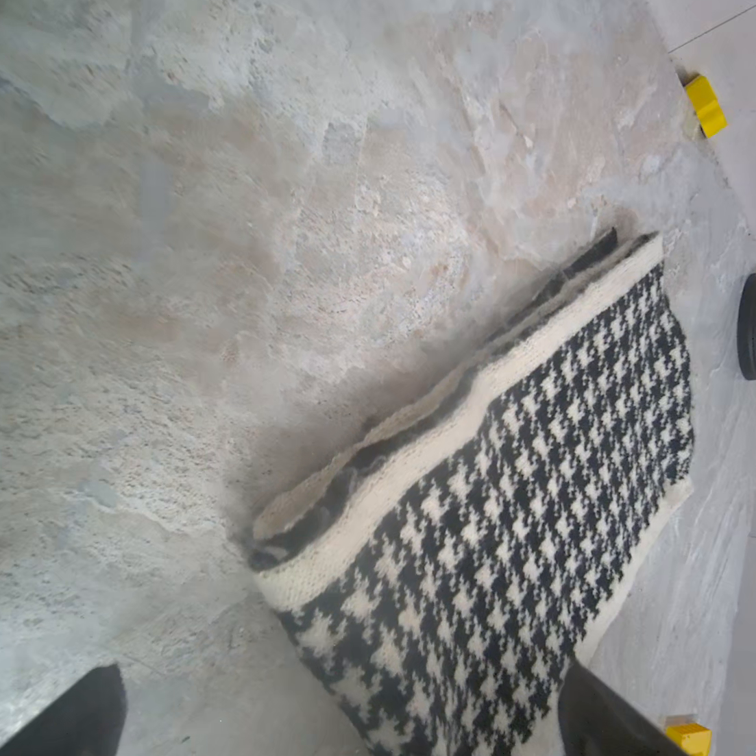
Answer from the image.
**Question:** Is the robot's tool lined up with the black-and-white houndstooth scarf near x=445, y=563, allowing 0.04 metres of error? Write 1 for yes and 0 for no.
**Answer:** 0

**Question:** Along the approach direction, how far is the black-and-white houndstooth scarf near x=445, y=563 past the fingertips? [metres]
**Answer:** approximately 0.099 metres

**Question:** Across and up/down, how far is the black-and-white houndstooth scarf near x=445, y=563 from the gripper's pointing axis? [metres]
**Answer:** 0.046 metres right / 0.066 metres down

